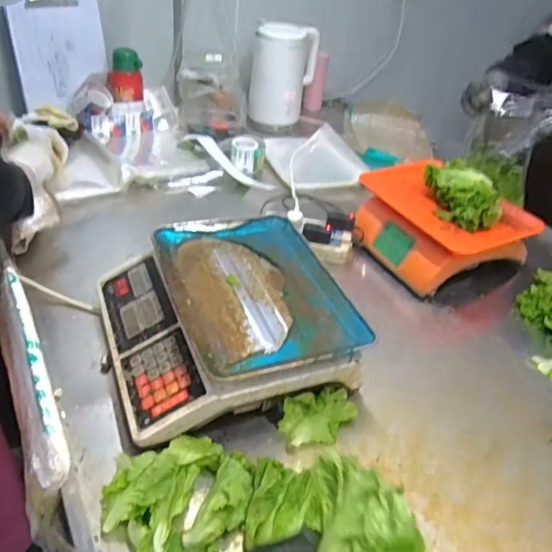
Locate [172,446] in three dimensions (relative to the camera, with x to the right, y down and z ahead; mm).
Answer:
(-122, 202, 613)

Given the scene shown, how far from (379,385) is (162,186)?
0.65 m

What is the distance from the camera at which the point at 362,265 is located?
3.308 feet

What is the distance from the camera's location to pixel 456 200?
36.95 inches

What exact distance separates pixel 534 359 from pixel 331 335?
1.242 ft

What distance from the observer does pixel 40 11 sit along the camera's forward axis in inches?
44.08

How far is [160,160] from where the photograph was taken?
134.0 cm

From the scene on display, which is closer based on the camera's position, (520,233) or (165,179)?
(520,233)

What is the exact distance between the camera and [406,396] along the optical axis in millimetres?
748

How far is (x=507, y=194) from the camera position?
109.2 centimetres

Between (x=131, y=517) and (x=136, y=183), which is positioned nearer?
(x=131, y=517)

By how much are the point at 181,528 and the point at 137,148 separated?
975 mm

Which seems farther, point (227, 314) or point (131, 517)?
point (227, 314)

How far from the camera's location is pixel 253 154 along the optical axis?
1196 millimetres

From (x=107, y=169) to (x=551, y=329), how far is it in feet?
2.92

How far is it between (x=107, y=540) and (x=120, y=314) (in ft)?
1.00

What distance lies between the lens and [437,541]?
58.8 centimetres

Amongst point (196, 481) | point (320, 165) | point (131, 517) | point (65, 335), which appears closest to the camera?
point (131, 517)

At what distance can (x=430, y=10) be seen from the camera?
1523 millimetres

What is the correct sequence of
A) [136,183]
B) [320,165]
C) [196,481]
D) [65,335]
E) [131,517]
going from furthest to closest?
1. [320,165]
2. [136,183]
3. [65,335]
4. [196,481]
5. [131,517]

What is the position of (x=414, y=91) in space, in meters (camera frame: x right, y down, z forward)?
(0.443, -0.590, 1.656)

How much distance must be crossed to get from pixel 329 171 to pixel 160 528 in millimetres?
1001

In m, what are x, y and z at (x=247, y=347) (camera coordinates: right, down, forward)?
(-0.036, 0.091, 0.658)
